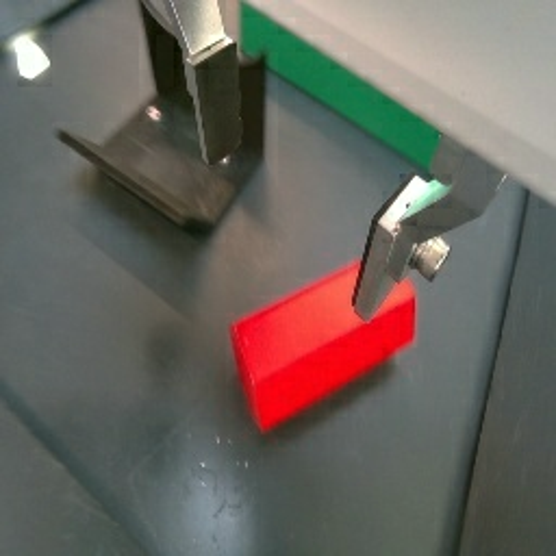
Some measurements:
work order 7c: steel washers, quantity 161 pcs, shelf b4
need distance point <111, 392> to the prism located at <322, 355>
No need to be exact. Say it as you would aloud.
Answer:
thirteen centimetres
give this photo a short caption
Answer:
a robot gripper hovers over a red block on a grey surface.
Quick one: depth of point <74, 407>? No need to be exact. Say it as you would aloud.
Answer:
twenty centimetres
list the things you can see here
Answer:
red block, gripper fingers, dark metal bracket, grey surface
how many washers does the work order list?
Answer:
it lists 161 pcs of steel washers.
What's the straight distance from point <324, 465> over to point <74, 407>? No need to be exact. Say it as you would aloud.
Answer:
fifteen centimetres
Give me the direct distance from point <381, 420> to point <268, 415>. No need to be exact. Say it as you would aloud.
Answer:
eight centimetres
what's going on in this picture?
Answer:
a gripper's two metal fingers are above a dark grey surface with a bright red block and a bent black metal bracket on it.
